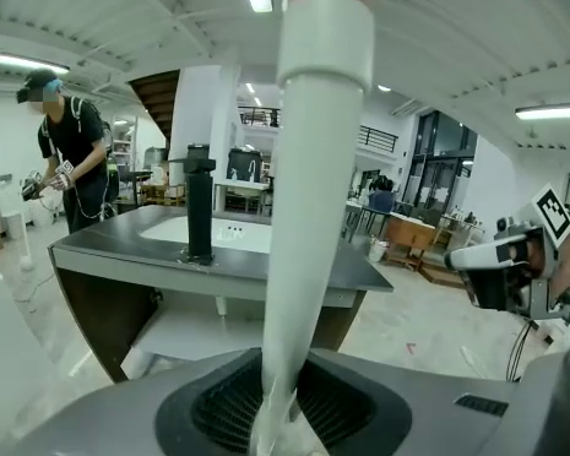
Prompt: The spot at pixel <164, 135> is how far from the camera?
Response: 12.9 ft

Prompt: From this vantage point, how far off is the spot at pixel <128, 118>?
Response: 11.0 ft

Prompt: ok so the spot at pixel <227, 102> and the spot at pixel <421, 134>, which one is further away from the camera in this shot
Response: the spot at pixel <421, 134>

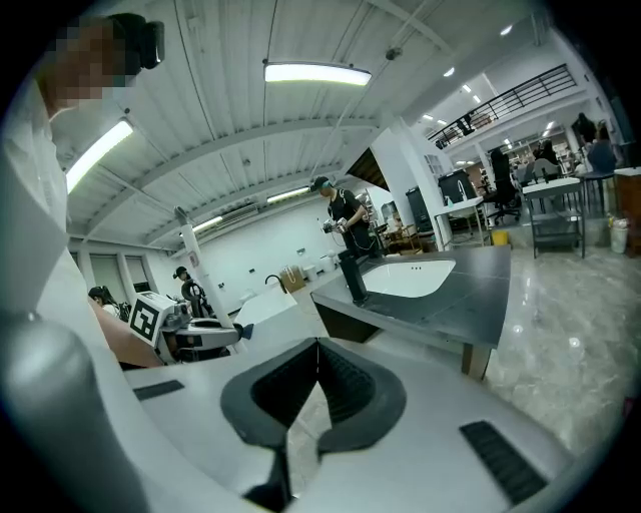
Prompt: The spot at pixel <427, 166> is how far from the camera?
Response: 6.7 ft

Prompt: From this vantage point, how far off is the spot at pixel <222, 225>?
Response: 12.1 ft

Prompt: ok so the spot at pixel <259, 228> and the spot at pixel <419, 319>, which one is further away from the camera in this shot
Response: the spot at pixel <259, 228>

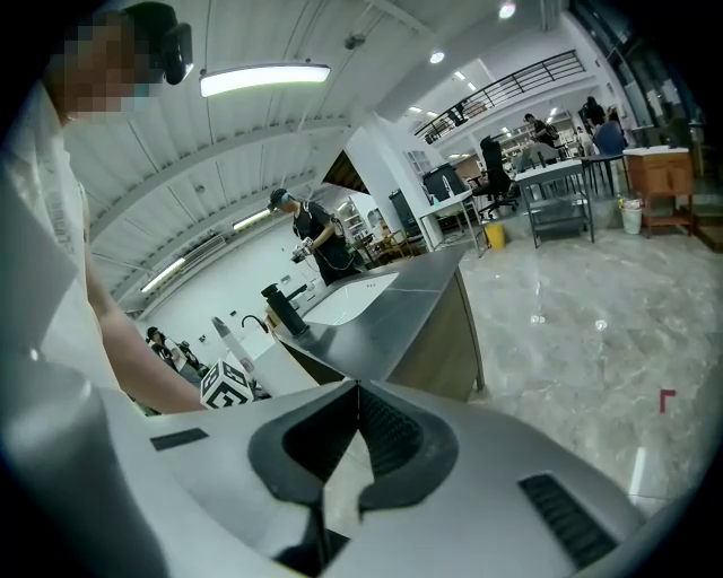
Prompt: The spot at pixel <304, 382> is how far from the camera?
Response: 4.7 ft

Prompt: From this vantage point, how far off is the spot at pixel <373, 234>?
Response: 9.9 ft

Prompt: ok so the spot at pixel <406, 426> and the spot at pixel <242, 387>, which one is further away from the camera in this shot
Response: the spot at pixel <242, 387>

